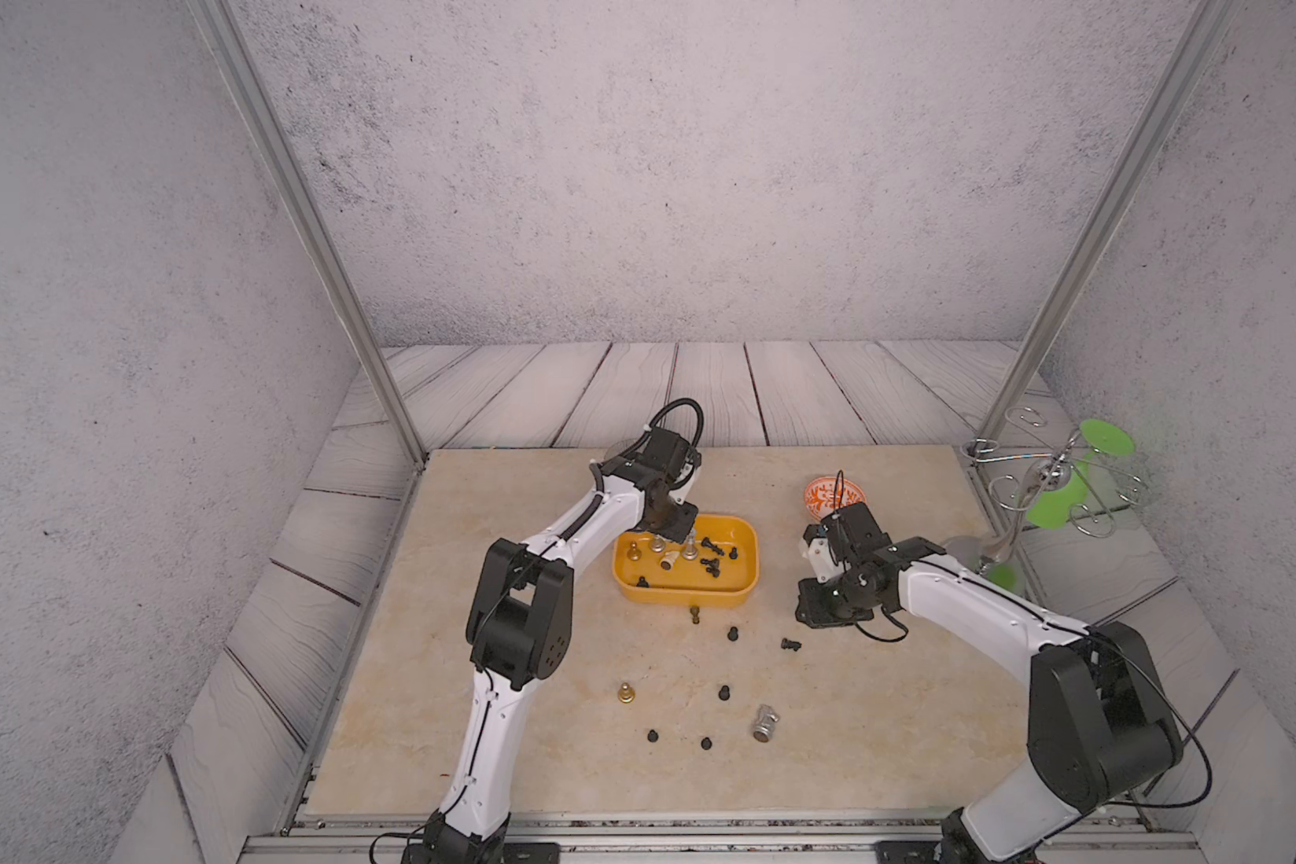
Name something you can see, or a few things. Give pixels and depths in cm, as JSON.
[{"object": "silver rook chess piece", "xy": [766, 718], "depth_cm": 86.9}, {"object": "metal cup tree stand", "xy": [1065, 483], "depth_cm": 82.1}]
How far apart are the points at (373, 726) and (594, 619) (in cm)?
36.2
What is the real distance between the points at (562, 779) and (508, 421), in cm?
69.1
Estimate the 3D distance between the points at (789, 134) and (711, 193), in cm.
13.1
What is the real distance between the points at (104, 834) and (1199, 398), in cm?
132.0
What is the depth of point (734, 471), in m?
1.210
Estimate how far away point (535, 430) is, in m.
1.238
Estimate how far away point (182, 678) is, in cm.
66.5
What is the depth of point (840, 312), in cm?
103.5
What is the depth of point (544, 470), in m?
1.239
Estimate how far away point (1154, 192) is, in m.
0.822
